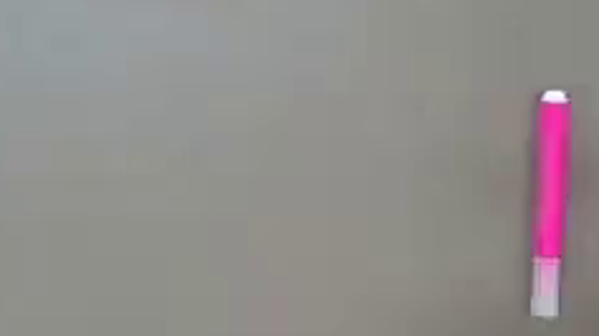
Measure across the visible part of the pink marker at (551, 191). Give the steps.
True span ~ 13.1 cm
Endpoints: (547, 317), (555, 92)
Apparent span = sqrt((555 - 547)**2 + (317 - 92)**2) = 225 px
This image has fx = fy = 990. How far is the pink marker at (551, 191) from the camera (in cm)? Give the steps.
Distance = focal length * true span / apparent span = 990 * 13.1 / 225 = 57.6 cm
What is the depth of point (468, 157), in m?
0.576
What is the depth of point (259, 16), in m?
0.559
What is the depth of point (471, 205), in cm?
58.1
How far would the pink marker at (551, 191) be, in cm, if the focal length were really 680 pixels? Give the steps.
Distance = focal length * true span / apparent span = 680 * 13.1 / 225 = 39.6 cm
